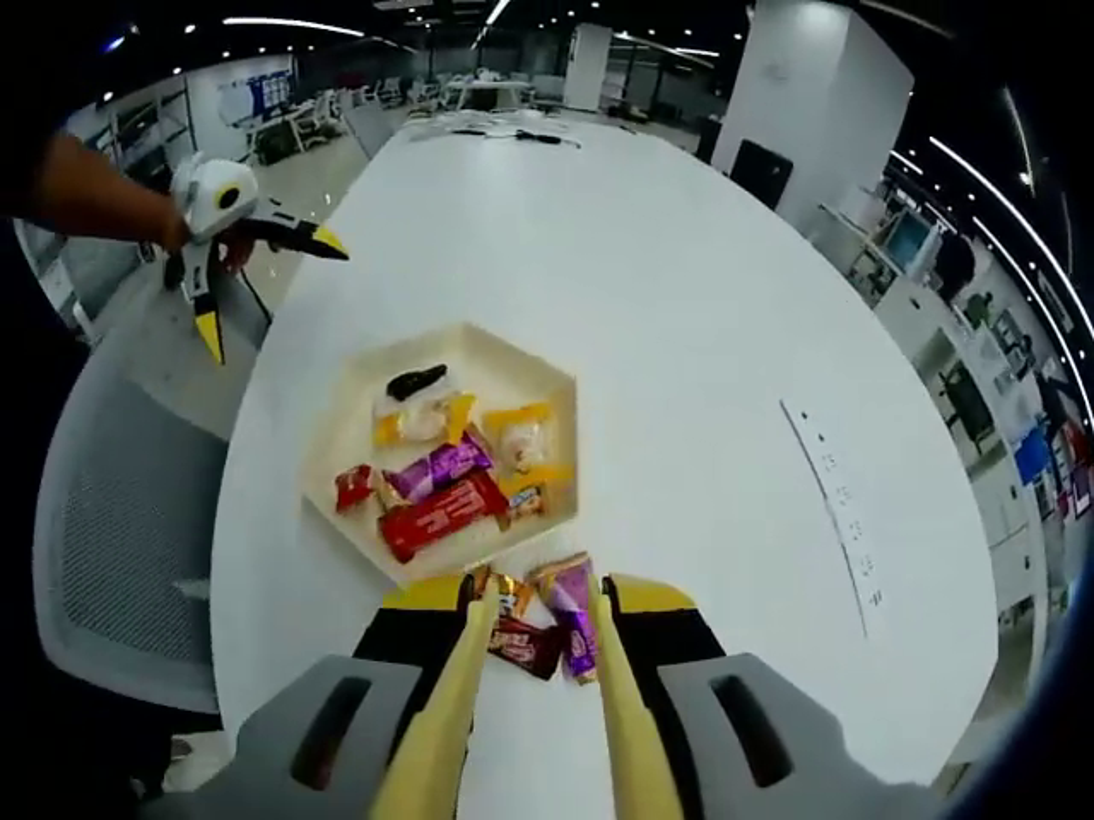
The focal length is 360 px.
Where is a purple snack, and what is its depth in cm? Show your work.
Location: (450, 462)
Edge pixels: (394, 490), (480, 447)
Apparent span = sqrt((480 - 394)^2 + (490 - 447)^2) = 96 px
Physical span: about 6.8 cm
Depth = focal length * physical span / apparent span = 360 * 6.8 / 96 = 25.5 cm
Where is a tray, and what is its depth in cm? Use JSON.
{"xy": [491, 368], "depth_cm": 31.2}
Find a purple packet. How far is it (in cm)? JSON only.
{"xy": [559, 581], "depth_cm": 21.4}
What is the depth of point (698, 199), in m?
0.73
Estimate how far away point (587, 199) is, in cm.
59.6
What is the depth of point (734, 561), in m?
0.24
